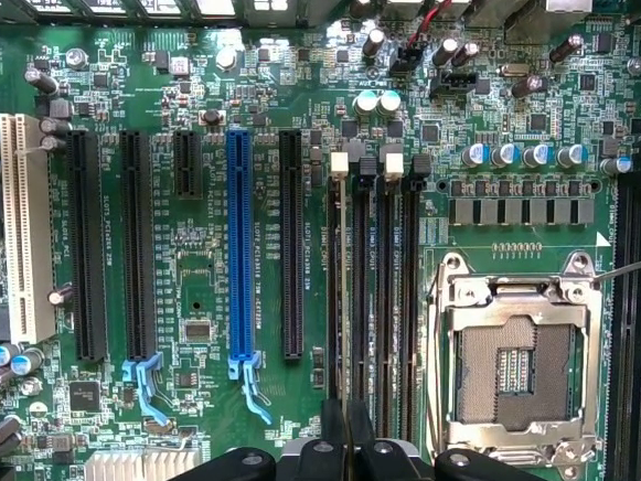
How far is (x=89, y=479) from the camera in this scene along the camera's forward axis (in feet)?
0.551

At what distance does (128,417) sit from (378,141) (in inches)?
6.17

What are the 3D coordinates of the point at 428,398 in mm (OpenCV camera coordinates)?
(47, 68, 186)

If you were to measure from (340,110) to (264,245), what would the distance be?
63 mm

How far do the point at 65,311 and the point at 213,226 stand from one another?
0.232 feet

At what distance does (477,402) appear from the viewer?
0.612ft

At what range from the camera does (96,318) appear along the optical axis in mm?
171

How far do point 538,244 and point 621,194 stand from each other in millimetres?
41

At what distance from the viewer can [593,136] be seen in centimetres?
18.7

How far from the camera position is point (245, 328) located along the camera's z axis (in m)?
0.173

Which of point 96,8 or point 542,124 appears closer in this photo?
point 96,8

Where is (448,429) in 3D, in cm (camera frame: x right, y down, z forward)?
(5.5, 8.1, 18.5)

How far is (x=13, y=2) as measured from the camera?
15.6 cm

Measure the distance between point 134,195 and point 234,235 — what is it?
0.042 meters

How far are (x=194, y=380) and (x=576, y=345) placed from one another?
6.54 inches

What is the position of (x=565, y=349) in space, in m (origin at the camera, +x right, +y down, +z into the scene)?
(0.107, 0.047, 0.189)

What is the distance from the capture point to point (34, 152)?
16.1 centimetres

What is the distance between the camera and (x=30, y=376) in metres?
0.176

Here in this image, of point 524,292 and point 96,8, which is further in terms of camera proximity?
point 524,292

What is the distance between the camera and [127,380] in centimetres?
16.4
